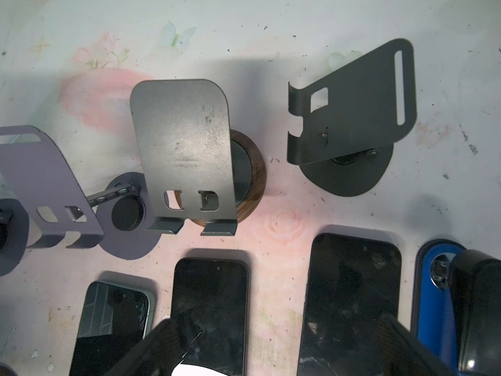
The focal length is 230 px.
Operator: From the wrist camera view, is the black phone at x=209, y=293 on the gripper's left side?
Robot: yes
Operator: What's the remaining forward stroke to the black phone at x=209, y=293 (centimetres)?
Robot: 9.0 cm
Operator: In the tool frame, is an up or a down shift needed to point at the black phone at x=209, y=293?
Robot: down
